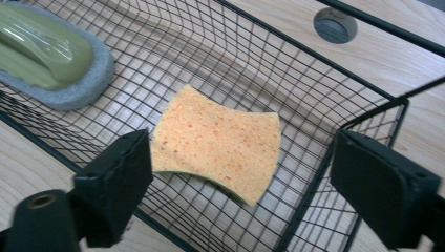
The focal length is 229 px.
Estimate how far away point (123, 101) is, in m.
0.221
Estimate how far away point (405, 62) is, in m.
0.242
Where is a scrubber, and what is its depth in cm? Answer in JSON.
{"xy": [47, 52], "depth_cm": 18.8}
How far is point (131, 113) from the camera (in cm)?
21.7
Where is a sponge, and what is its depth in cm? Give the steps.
Position in the image: (220, 144)
Opposite edges: (157, 121), (276, 164)
Apparent size = √((276 − 157)² + (164 − 121)²) = 127 px
Actual size ≈ 10.0 cm
Depth = focal length × actual size / apparent size = 229 × 10.0 / 127 = 18.0 cm
